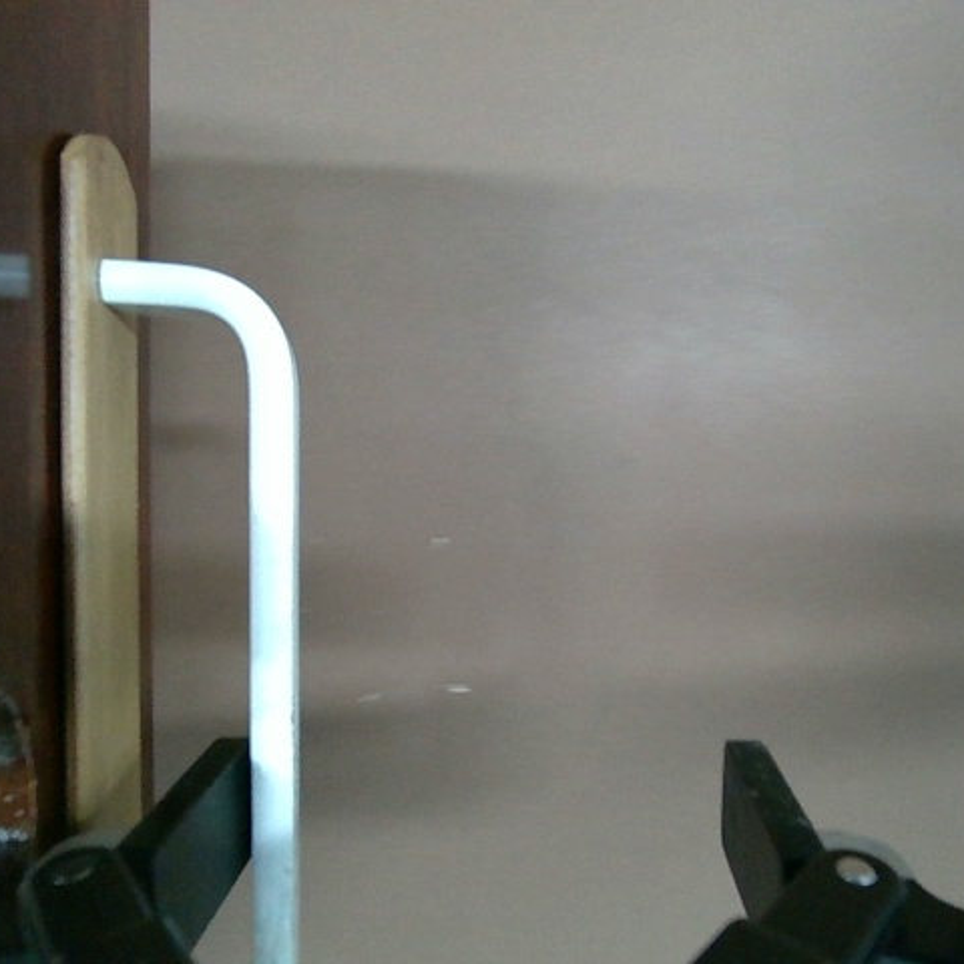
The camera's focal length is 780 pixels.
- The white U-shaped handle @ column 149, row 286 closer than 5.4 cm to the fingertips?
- No.
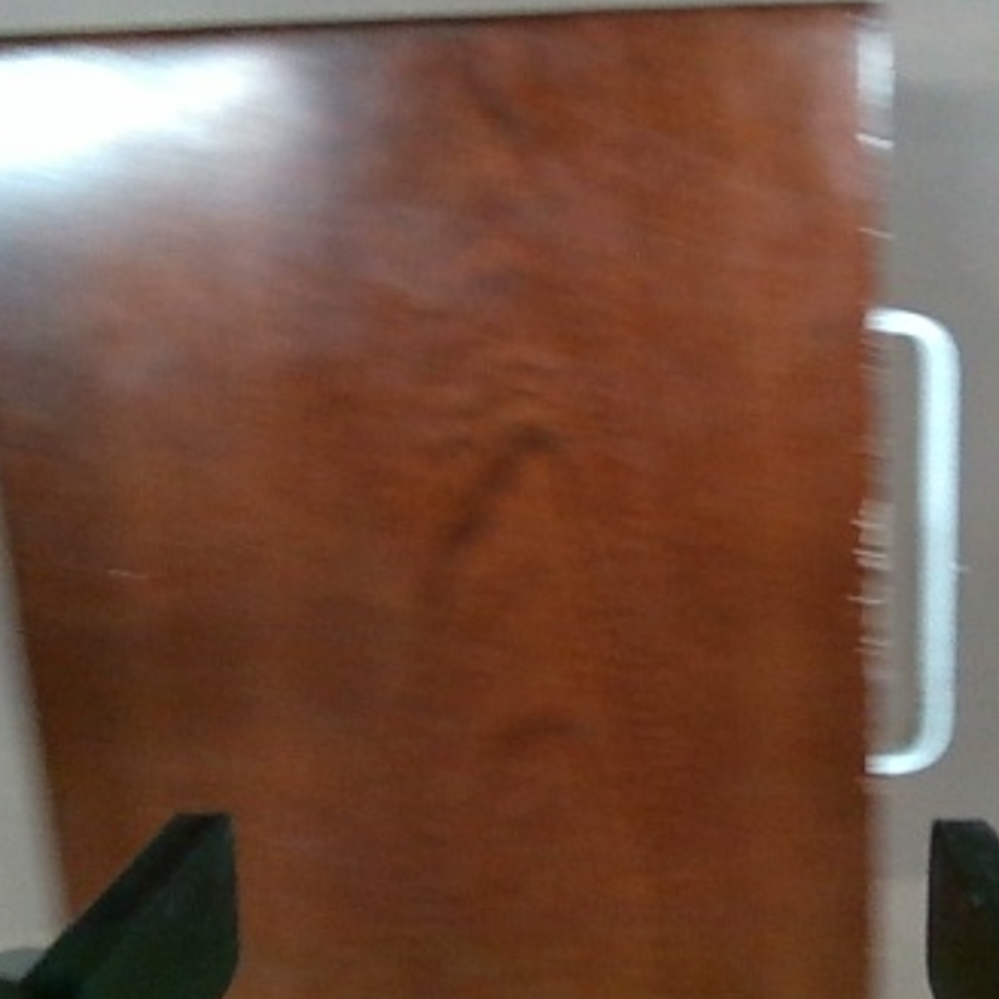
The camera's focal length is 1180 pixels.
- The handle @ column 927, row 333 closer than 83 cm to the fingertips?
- Yes.
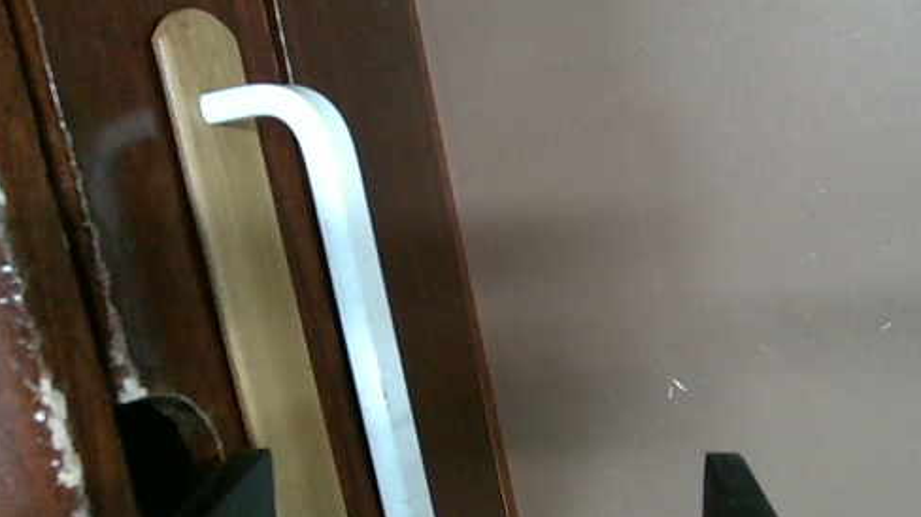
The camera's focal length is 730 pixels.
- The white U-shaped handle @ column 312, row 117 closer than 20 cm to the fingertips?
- Yes.
